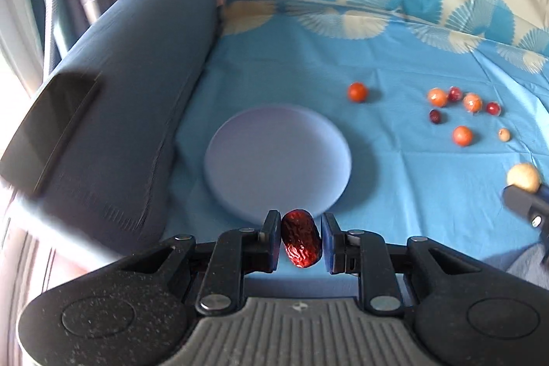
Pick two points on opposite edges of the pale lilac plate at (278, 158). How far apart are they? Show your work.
True span ≈ 20.3 cm
Edges: (203, 173), (350, 152)
Span in pixels = sqrt((350 - 203)^2 + (173 - 152)^2) = 148 px
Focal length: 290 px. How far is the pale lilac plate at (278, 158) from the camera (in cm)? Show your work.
Distance from the camera = focal length * true span / span in pixels = 290 * 20.3 / 148 = 39.8 cm
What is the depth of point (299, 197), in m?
0.375
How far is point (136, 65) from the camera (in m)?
0.324
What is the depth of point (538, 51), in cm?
71.2
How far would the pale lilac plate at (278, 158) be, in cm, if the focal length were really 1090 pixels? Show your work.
Distance from the camera = focal length * true span / span in pixels = 1090 * 20.3 / 148 = 149.5 cm
